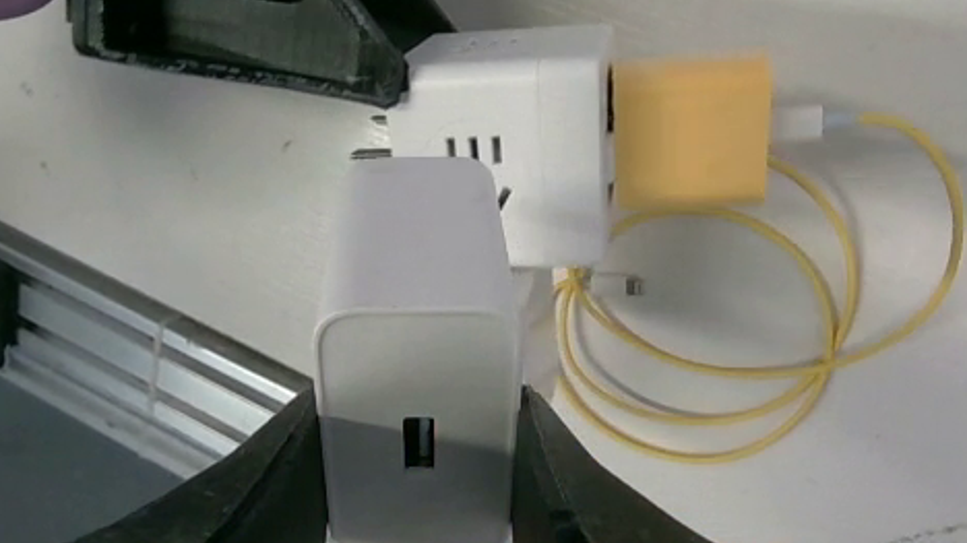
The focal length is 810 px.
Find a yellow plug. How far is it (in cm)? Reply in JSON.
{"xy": [689, 114], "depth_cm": 22.2}
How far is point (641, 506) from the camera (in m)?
0.091
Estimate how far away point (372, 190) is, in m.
0.149
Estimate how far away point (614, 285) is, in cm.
32.9
